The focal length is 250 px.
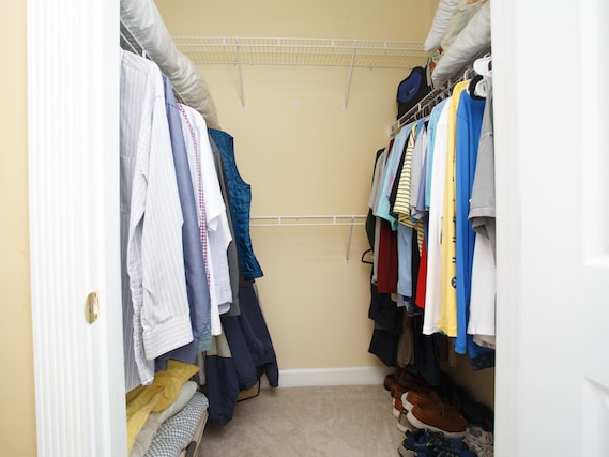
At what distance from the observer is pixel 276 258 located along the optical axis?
66.5 inches

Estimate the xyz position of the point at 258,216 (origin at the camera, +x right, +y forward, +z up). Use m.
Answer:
(-0.30, 1.62, 0.08)

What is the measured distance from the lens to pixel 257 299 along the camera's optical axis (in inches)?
60.1

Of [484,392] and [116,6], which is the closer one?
[116,6]

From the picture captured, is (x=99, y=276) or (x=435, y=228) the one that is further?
(x=435, y=228)

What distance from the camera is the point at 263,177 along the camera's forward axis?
1.67m

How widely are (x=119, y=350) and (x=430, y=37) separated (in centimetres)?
154

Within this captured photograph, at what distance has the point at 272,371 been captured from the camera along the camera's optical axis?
4.83 feet

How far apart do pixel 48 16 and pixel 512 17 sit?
83 cm

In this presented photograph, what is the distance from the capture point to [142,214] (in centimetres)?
60

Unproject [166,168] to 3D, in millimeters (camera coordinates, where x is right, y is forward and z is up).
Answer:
(-347, 628, 150)

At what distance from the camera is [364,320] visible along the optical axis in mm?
1706

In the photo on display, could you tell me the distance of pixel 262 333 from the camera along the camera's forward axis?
1473mm

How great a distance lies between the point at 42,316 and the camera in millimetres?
431

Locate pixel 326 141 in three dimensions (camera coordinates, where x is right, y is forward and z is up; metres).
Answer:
(0.15, 1.68, 0.58)

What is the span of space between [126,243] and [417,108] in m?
1.44

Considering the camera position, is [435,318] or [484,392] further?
[484,392]

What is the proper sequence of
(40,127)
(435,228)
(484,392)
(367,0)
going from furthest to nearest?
(367,0) > (484,392) > (435,228) > (40,127)

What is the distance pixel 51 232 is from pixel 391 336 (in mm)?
1582

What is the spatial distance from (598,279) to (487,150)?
0.43 metres

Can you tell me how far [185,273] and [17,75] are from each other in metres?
0.49

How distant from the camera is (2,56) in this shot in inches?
17.5

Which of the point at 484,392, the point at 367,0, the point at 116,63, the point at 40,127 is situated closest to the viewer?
the point at 40,127
